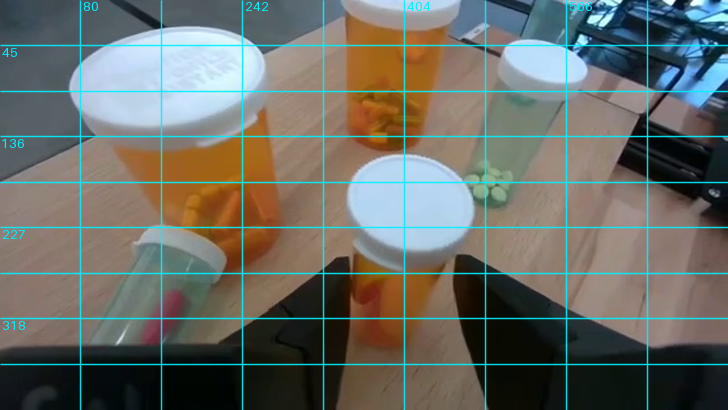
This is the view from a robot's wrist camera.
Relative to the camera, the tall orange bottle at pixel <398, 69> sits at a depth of 141 millimeters.
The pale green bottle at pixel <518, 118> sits 124 millimeters from the camera.
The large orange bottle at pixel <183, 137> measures 42 millimeters across.
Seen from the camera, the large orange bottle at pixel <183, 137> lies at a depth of 82 millimeters.
